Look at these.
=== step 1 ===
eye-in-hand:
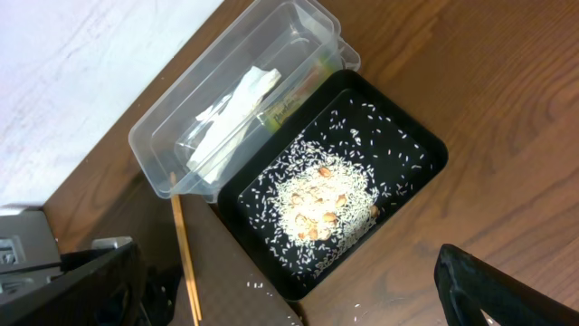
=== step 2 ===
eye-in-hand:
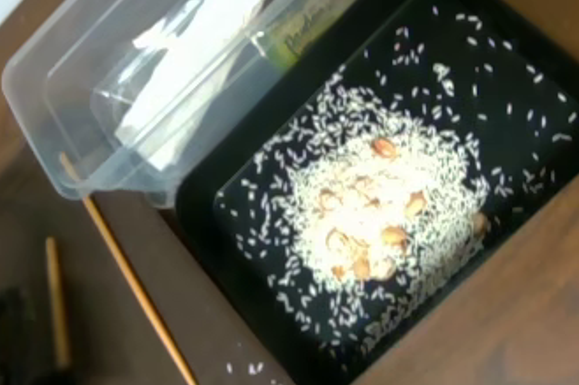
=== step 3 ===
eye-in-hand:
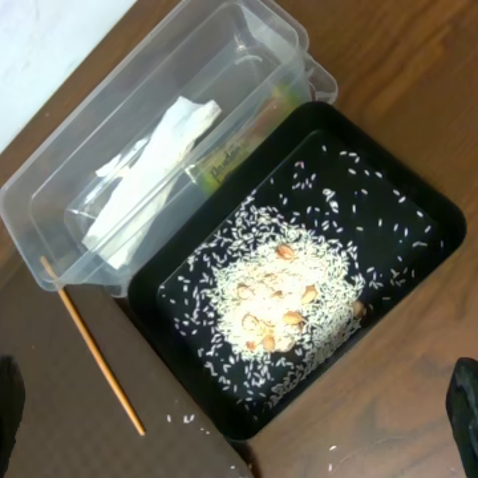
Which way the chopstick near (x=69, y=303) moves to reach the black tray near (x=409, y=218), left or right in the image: right.
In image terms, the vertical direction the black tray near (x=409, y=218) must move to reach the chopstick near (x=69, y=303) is down.
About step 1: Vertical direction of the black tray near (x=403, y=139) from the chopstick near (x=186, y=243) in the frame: up
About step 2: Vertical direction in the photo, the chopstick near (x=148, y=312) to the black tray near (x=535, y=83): up.
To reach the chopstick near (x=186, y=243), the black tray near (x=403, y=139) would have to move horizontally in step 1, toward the left.
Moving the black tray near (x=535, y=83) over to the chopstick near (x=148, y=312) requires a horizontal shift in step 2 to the left.
